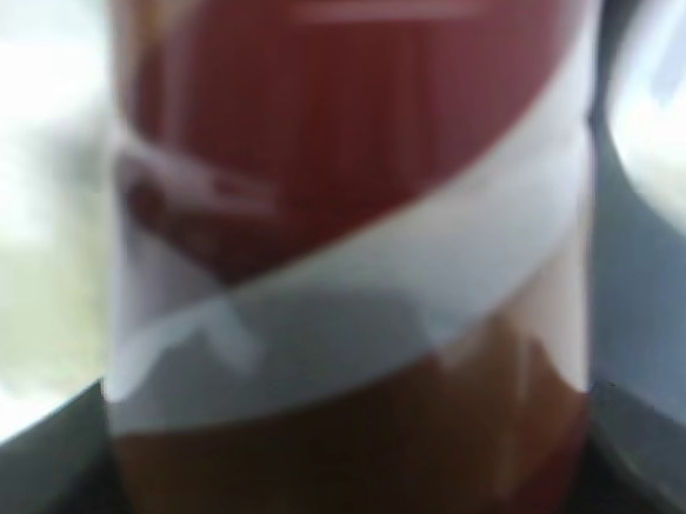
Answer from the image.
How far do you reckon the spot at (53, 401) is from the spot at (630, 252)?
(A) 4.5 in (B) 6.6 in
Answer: B
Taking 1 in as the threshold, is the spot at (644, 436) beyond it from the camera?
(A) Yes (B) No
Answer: A
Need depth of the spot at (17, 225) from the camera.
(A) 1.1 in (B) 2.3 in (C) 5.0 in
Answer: C
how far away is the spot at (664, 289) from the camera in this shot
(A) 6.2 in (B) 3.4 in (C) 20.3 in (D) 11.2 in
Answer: A
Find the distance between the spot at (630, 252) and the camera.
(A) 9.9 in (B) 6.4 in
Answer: B
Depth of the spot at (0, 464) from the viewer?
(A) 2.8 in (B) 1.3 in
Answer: A
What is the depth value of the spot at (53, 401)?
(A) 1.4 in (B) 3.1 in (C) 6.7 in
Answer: C
